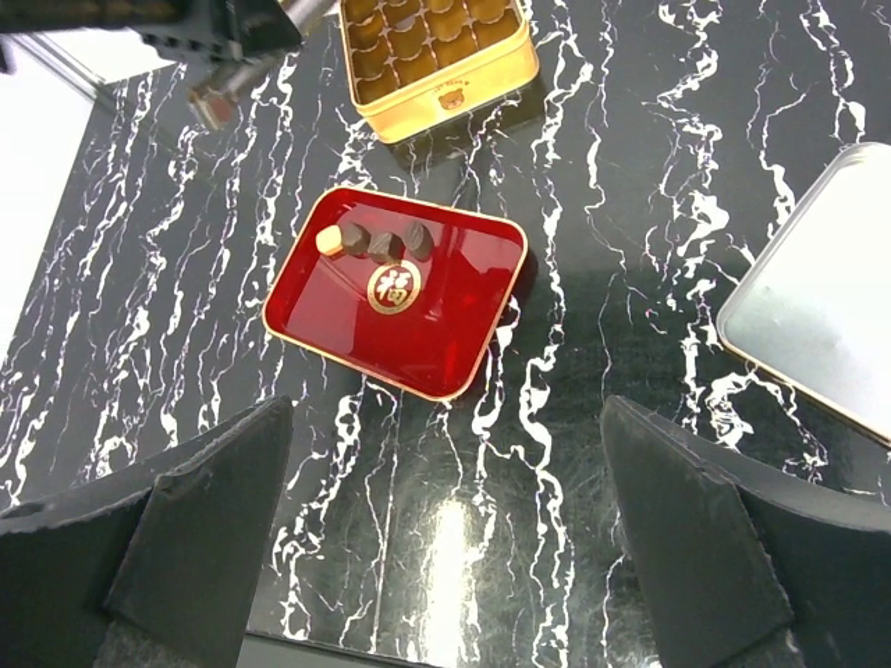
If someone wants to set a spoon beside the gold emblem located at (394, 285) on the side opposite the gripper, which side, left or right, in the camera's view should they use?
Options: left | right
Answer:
left
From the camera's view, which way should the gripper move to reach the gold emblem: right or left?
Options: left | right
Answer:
left
